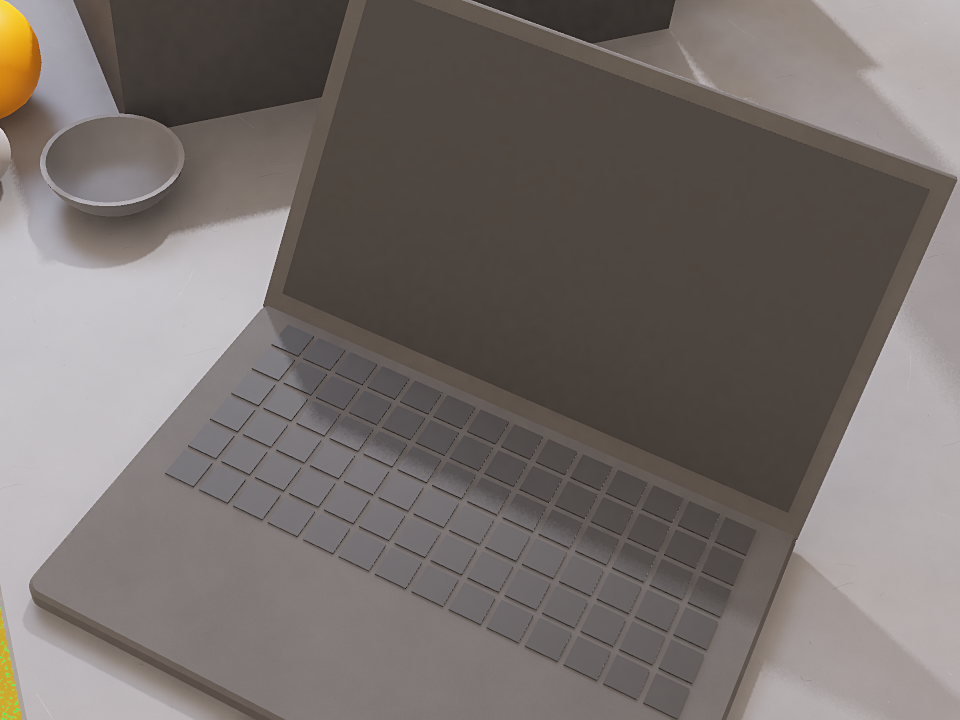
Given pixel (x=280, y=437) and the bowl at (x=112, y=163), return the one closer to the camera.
pixel (x=280, y=437)
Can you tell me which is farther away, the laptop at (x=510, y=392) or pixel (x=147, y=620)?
the laptop at (x=510, y=392)
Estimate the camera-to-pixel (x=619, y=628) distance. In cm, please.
60.1 centimetres
